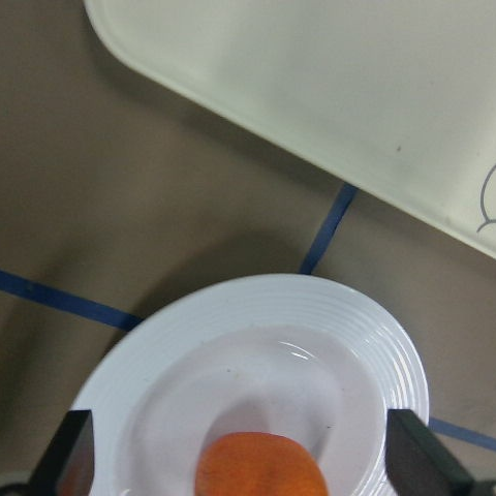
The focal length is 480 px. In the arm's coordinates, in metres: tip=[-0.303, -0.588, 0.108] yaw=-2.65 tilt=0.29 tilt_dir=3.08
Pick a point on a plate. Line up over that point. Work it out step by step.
Plate: pixel (290, 355)
Going straight down, the gripper lands at: (186, 330)
Offset right in the image ≈ 0.064 m
Offset up in the image ≈ -0.033 m
Image right, in the arm's axes = (cos(yaw), sin(yaw)) = (cos(-2.65), sin(-2.65)) = (-0.882, -0.472)
Image up, in the arm's axes = (-sin(yaw), cos(yaw)) = (0.472, -0.882)
Move = offset right · image right + offset up · image up = 0.064 · (-0.882, -0.472) + (-0.033) · (0.472, -0.882) = (-0.072, -0.001) m
Target = tip + move = (-0.303, -0.588) + (-0.072, -0.001) = (-0.375, -0.589) m
Length of the move = √((-0.072)² + (-0.001)²) = 0.072 m
Already lined up (within 0.02 m)? 0.072 ≥ 0.02, so no
